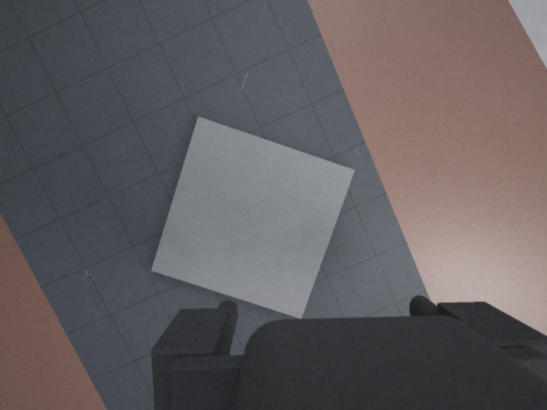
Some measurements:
Input: Can you tell how much farther the camera is from the tile @ [251, 218] than from the spot at pixel [192, 360]?
Output: Depth difference is 85 mm.
Input: How far from the camera would you say the spot at pixel [19, 400] is?
Output: Depth: 183 mm.
Input: What distance is there between the spot at pixel [477, 260] and the tile @ [251, 218]?
Output: About 141 mm, straight-line.
Input: Q: distance between the spot at pixel [31, 212] and the spot at pixel [155, 231]?
Output: Looks like 75 mm.
Input: camera to the spot at pixel [31, 212] distance pls
Output: About 172 mm.
Input: How far is the spot at pixel [155, 231] from where the picture was taken?
Output: The camera is 173 mm from the spot at pixel [155, 231].
Input: depth from camera for the spot at pixel [477, 260]
Output: Roughly 175 mm from the viewpoint.
Input: Based on this photo, what's the distance between the spot at pixel [19, 400] and the spot at pixel [149, 408]?
Output: Looks like 83 mm.
